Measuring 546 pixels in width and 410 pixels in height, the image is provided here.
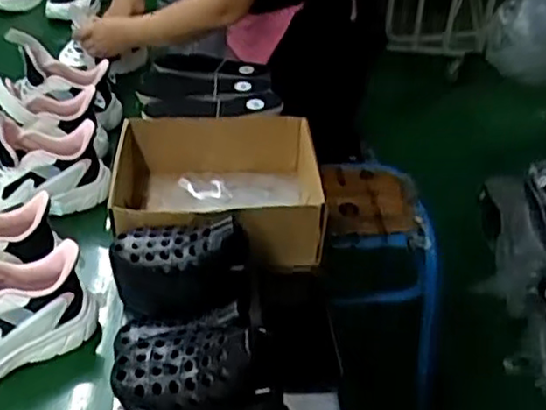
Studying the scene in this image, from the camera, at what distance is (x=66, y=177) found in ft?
3.139

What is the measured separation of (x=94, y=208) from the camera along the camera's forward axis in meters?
0.999

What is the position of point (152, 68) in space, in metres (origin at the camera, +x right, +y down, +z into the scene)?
(-0.216, -0.242, 1.190)

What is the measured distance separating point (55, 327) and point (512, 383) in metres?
1.328

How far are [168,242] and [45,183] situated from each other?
0.292m

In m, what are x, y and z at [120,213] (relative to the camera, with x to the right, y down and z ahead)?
(-0.186, 0.010, 0.806)

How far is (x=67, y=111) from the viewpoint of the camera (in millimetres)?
1058

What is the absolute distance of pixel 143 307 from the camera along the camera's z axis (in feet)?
2.664

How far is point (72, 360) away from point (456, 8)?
222.0cm

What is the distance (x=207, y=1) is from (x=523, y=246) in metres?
1.087

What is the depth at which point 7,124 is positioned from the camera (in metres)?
0.931

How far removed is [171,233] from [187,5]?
540 millimetres

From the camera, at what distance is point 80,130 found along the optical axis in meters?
1.008

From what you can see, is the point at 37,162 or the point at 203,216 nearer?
the point at 203,216

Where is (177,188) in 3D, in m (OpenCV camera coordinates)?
(-0.144, -0.024, 0.996)

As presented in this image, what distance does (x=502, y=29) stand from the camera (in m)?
1.869

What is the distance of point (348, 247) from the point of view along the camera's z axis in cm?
118.6

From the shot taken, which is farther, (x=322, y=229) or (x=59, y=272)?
(x=322, y=229)

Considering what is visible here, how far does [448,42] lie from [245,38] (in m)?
1.628

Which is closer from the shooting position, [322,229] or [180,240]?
[180,240]

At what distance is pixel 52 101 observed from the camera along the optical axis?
1.053m
